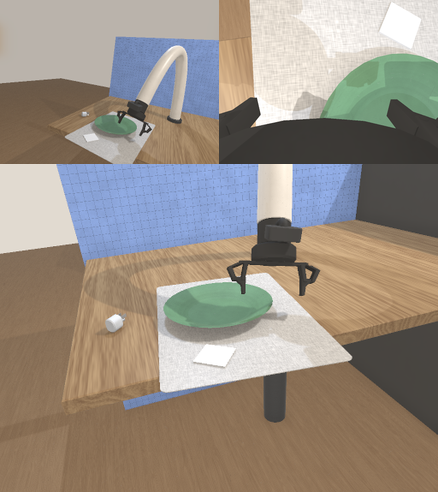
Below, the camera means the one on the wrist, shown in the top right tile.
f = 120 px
Question: Distance of point (406, 20) relative to the plate near (384, 85)? I need it in centimeters. Reply in plain English.
Answer: The actual distance between the plate near (384, 85) and point (406, 20) is close to 10.9 centimeters.

Question: I need the actual distance from the tile near (400, 25) to point (331, 45), not the on-screen one. I need it in centimeters. Reply in plain English.
Answer: The straight-line distance between the tile near (400, 25) and point (331, 45) is 10.9 centimeters.

Question: How far does the camera sit from the plate near (384, 85)? I need it in centimeters. Reply in plain English.
Answer: The distance from the camera to the plate near (384, 85) comes out to 15.4 centimeters.

Question: I'm checking: the tile near (400, 25) further than 30 centimeters from the camera?
Answer: Nope.

Question: From where this photo was taken, how far away is point (412, 27)? I need it in centimeters. Reply in plain English.
Answer: In this image, the depth of point (412, 27) is roughly 17.9 centimeters.

Question: Find the distance between point (266, 61) and the camera. I need it in centimeters. Reply in plain English.
Answer: Point (266, 61) lies at roughly 14.3 centimeters from the camera.

